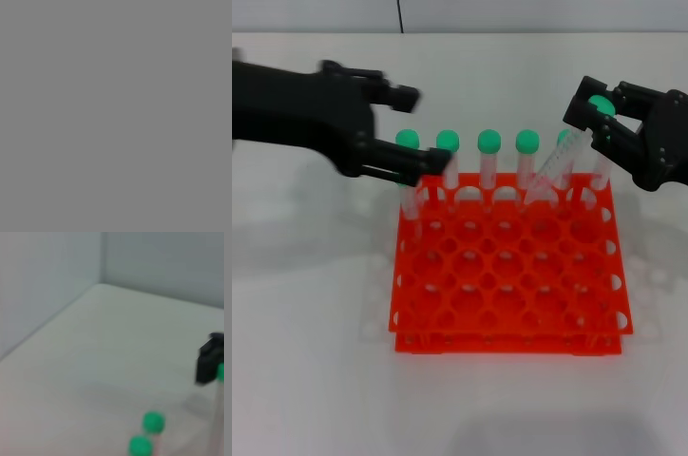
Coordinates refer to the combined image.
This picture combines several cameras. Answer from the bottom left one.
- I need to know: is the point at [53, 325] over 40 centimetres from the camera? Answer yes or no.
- yes
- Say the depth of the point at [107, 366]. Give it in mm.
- ~625 millimetres
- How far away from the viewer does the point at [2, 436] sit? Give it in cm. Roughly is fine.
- ~48 centimetres
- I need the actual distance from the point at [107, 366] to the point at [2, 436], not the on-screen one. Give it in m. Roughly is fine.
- ~0.20 metres
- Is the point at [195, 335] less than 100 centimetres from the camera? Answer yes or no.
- yes
